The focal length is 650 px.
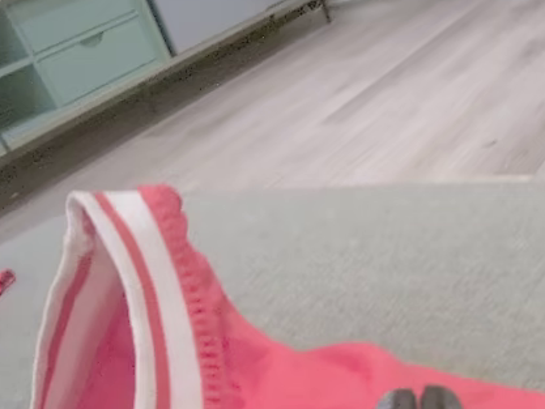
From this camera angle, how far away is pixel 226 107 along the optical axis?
2330 millimetres

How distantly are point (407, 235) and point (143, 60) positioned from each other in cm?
216.1

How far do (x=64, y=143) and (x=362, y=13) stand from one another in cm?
138.9

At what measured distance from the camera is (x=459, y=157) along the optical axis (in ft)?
4.392

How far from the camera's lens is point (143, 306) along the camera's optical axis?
0.559ft

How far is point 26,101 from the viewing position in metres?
2.164

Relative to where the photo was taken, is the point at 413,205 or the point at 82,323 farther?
the point at 413,205

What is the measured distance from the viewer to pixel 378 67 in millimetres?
2184

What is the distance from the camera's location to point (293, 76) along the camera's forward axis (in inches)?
94.74

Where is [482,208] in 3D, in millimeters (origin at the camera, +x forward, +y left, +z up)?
(317, -104, 0)

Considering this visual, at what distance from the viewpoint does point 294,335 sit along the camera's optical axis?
25.4 cm

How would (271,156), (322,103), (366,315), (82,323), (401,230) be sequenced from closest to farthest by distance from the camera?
1. (82,323)
2. (366,315)
3. (401,230)
4. (271,156)
5. (322,103)

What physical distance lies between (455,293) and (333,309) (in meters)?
0.051

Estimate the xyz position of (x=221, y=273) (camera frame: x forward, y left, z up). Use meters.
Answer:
(0.336, 0.025, -0.035)

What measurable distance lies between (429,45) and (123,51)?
975mm

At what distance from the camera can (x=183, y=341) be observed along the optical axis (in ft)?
0.539

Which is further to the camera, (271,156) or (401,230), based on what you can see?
(271,156)

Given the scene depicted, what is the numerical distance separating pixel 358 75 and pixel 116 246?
205.5cm

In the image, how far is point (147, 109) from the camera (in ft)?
8.857

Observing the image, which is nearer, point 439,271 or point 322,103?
point 439,271

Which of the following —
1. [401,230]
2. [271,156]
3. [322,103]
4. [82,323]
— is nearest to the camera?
[82,323]

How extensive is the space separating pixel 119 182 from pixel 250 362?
6.070ft

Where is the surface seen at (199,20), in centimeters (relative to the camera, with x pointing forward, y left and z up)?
(253.5, 23.4, 62.1)
